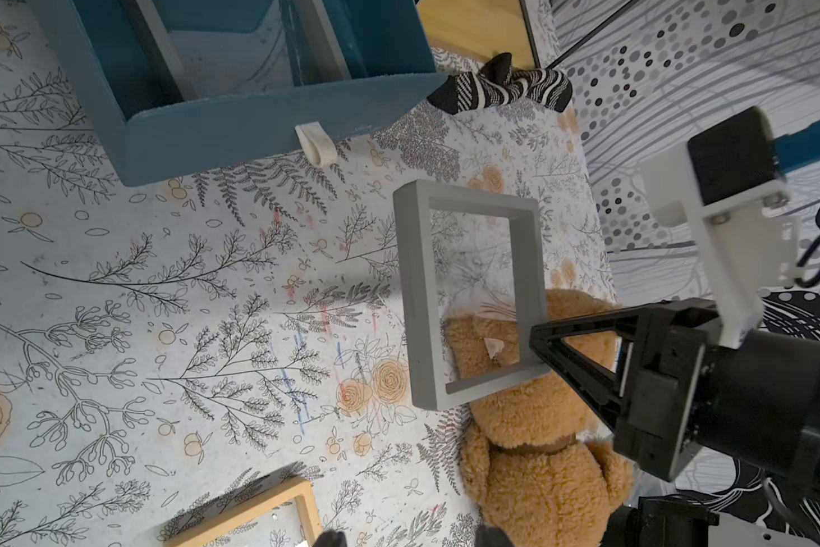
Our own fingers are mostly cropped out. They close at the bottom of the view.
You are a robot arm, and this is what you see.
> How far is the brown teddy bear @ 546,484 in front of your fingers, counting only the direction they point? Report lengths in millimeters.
184 millimeters.
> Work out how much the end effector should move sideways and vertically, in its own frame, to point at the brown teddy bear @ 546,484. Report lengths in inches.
Right by 5.0 inches, then down by 7.2 inches.
